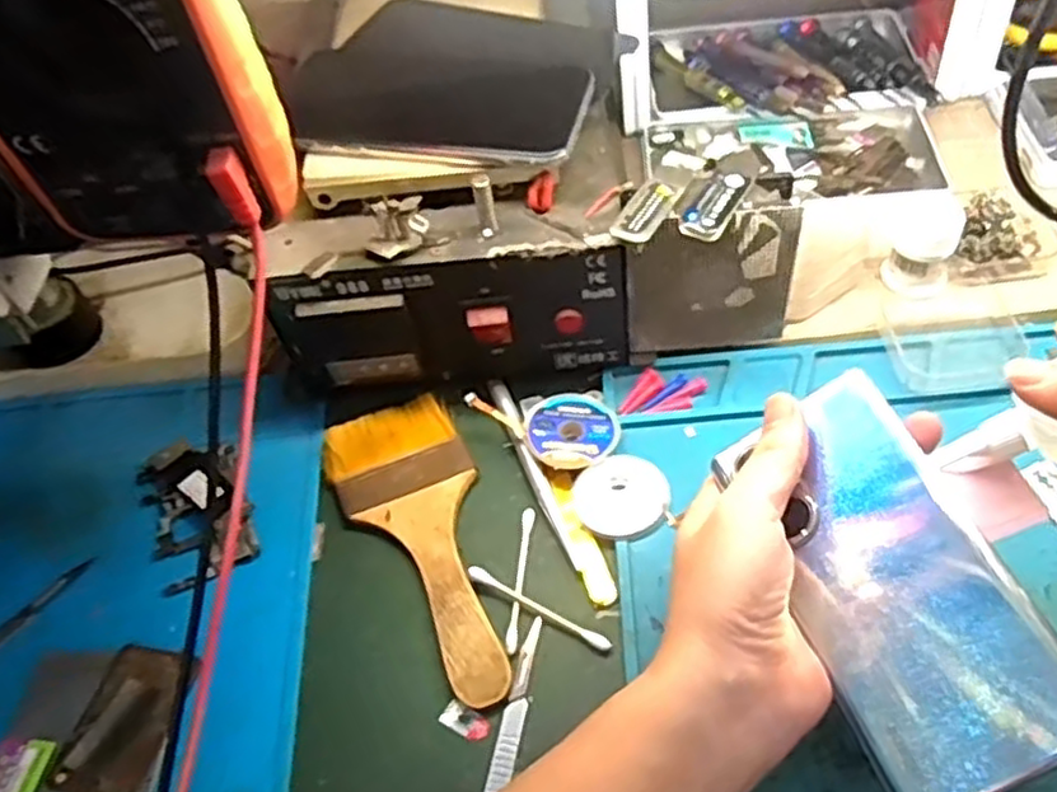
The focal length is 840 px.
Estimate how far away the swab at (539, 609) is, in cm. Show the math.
Endpoints: (467, 571), (612, 649)
Actual size: about 7.0 cm
Size in the image = sqrt((612 - 467)^2 + (649 - 571)^2) = 165 px
Distance from the camera = focal length * actual size / size in the image = 840 * 7.0 / 165 = 35.6 cm
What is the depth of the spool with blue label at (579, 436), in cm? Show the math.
Endpoints: (525, 431), (621, 431)
Actual size: about 4.6 cm
Size in the image = 621 - 525 = 96 px
Distance from the camera = focal length * actual size / size in the image = 840 * 4.6 / 96 = 40.2 cm
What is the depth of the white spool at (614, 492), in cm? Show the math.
Endpoints: (570, 497), (670, 497)
Actual size: about 4.6 cm
Size in the image = 670 - 570 = 100 px
Distance from the camera = focal length * actual size / size in the image = 840 * 4.6 / 100 = 38.6 cm
